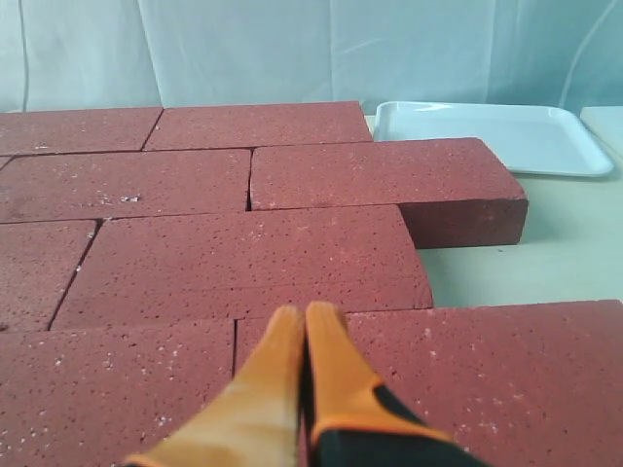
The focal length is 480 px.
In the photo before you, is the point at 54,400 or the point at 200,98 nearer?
the point at 54,400

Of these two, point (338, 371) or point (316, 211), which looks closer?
point (338, 371)

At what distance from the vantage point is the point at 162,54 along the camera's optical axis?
66.5 cm

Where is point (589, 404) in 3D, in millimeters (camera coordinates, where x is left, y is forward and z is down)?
(-142, 246, 98)

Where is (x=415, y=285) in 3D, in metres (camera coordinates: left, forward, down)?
(-0.070, 0.319, 0.049)

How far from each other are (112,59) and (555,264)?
604 millimetres

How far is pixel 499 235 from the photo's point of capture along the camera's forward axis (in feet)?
1.412

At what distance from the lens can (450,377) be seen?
0.260 meters

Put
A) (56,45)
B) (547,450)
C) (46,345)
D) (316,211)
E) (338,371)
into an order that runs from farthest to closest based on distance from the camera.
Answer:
(56,45) > (316,211) > (46,345) > (547,450) > (338,371)

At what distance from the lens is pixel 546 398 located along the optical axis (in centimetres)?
25.0

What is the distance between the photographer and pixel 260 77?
2.234ft

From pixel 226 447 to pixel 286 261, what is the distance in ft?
0.917

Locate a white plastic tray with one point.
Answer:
(487,136)

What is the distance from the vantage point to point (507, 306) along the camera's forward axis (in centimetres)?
30.2

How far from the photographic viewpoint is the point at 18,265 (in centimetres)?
34.5

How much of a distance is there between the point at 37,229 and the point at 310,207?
0.706 feet

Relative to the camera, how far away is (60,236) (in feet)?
1.217
